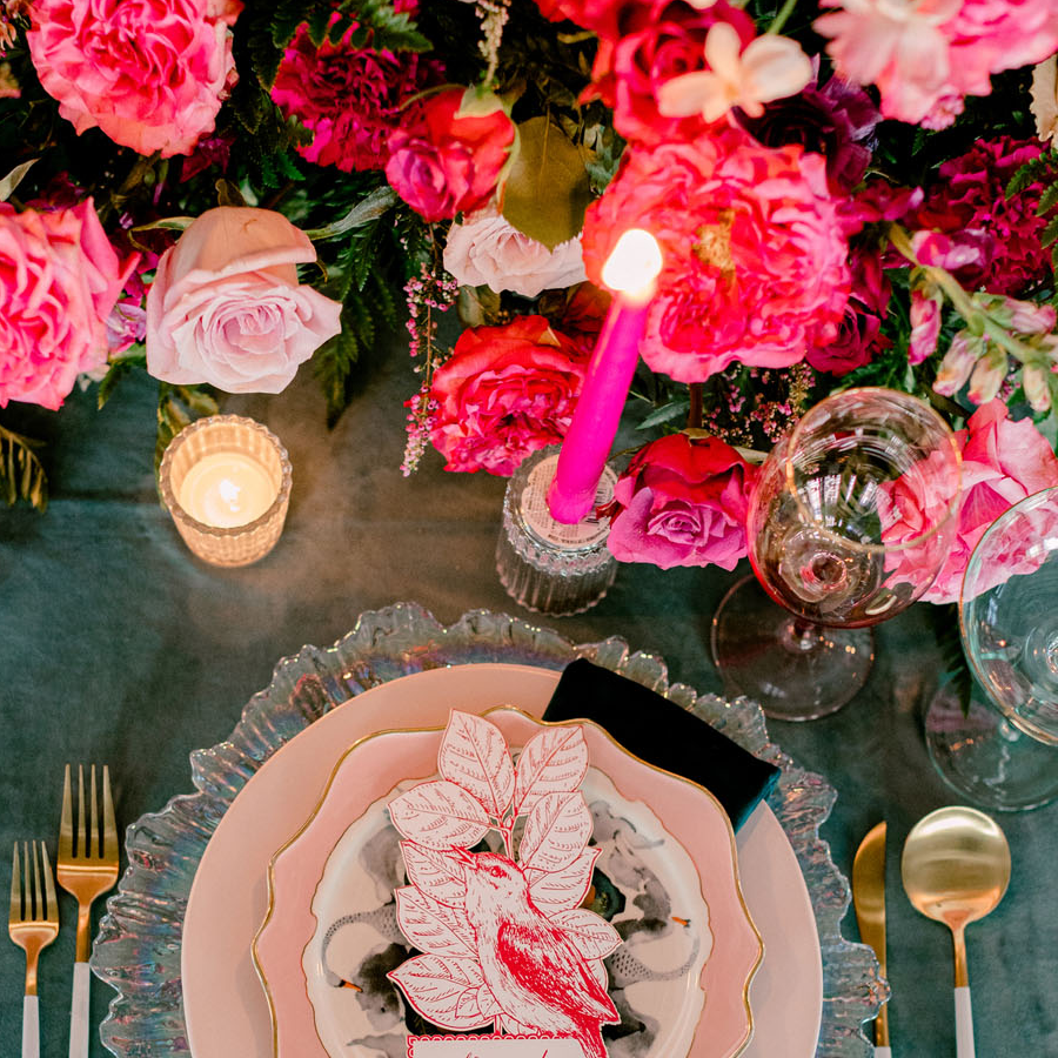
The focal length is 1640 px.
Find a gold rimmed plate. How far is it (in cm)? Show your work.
Location: (645, 972)
Opposite edges: (255, 958), (758, 958)
Size in the image = 758 - 255 = 503 px
True size ≈ 20.2 cm
Depth = focal length × true size / size in the image = 1640 × 20.2 / 503 = 65.9 cm
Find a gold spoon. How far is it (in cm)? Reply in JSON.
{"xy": [959, 898], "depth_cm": 74.7}
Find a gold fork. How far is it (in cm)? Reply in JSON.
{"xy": [84, 886], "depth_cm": 71.9}
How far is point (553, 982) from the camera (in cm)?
64.4
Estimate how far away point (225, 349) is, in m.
0.654
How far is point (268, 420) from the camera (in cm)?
82.2
